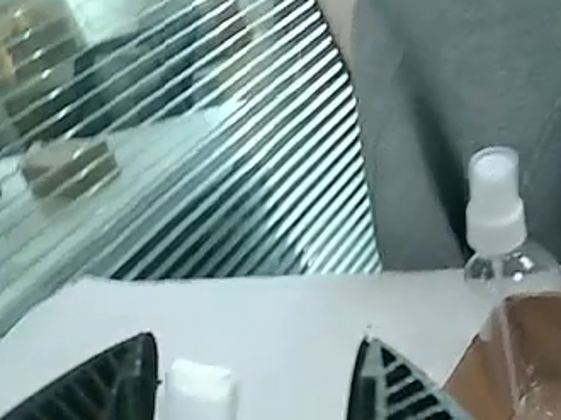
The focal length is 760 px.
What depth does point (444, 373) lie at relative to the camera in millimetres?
442

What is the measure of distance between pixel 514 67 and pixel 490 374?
20.2 cm

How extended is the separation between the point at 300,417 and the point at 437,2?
0.270 meters

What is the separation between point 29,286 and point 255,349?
1.260ft

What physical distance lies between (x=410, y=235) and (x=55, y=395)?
512 mm

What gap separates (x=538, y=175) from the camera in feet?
1.741

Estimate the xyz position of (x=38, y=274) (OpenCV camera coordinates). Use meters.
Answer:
(-0.272, 0.072, 0.838)

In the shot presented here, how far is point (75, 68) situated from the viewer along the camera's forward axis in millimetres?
906

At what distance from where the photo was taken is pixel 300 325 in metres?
0.546

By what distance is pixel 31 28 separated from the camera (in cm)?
86.0

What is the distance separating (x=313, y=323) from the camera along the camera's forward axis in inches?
21.21

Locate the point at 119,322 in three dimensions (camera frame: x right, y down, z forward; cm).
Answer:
(-14.0, 9.8, 65.6)

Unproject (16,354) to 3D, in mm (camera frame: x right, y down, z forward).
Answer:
(-242, 133, 681)

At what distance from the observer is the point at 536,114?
1.632 ft

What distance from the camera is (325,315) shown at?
54.4 cm

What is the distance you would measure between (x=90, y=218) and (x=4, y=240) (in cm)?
12.1

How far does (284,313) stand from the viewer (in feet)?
1.868

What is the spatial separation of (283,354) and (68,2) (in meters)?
0.576
